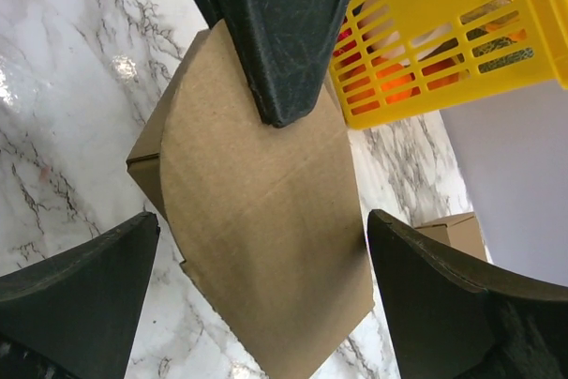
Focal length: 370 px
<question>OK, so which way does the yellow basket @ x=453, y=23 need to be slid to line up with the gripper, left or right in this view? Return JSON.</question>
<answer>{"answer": "left"}</answer>
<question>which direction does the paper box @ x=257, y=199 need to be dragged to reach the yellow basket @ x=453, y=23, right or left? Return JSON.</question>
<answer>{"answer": "right"}</answer>
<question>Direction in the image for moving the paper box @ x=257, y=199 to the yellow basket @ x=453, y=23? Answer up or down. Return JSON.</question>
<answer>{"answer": "up"}</answer>
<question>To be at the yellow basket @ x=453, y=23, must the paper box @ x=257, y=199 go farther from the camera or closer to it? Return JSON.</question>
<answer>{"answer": "farther"}</answer>
